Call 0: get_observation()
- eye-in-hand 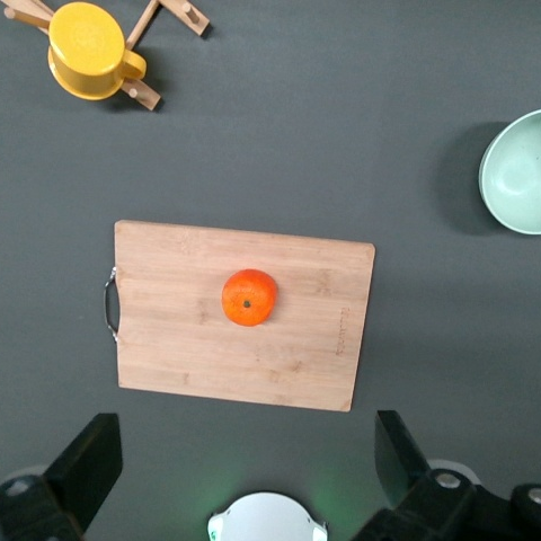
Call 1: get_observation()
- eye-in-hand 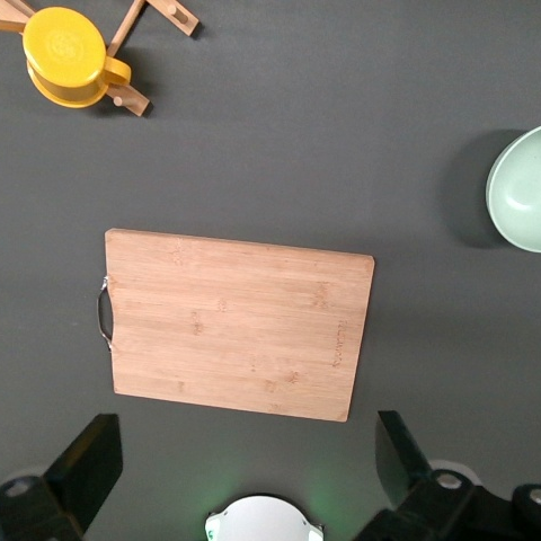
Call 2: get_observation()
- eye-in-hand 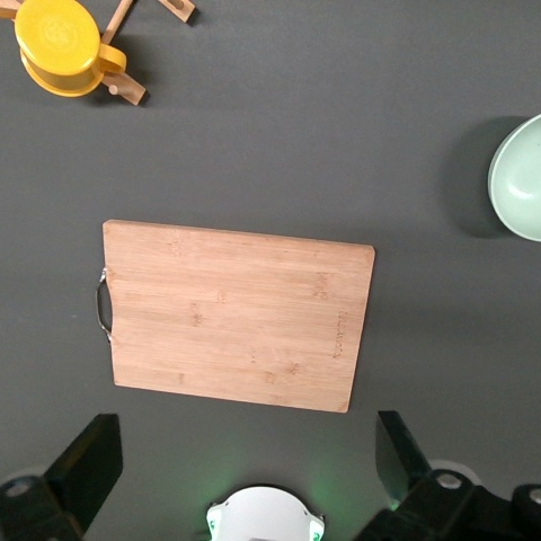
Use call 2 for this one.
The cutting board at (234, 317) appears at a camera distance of 565 mm.
